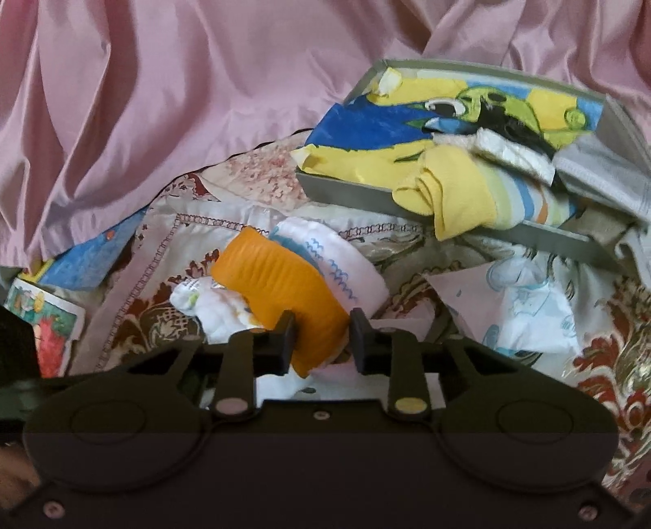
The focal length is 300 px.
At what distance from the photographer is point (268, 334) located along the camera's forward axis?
0.318 ft

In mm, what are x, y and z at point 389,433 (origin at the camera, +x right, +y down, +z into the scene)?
(12, 35, 50)

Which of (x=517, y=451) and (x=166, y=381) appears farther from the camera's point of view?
(x=166, y=381)

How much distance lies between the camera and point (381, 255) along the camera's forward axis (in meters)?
0.245

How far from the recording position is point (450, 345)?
0.082 m

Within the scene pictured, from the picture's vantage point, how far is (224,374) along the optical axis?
0.068 metres

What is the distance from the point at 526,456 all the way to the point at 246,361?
0.228ft

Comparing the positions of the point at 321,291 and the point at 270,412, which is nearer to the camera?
the point at 270,412

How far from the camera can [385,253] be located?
9.63 inches

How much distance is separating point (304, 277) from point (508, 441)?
113mm

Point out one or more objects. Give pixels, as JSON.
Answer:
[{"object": "grey cloth", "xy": [602, 175]}, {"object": "loose printed bag", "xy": [529, 309]}, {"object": "yellow sock", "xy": [448, 195]}, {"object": "cushion", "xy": [610, 346]}, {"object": "striped sock", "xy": [525, 200]}, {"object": "grey box", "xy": [350, 195]}]

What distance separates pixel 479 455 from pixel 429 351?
0.046 m

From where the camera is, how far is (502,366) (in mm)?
69

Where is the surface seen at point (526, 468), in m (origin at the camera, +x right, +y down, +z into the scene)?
(0.034, 0.037, 0.033)

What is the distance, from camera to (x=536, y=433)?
4.0 centimetres

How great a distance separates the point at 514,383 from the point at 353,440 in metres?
0.041

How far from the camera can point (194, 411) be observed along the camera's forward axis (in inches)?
2.02
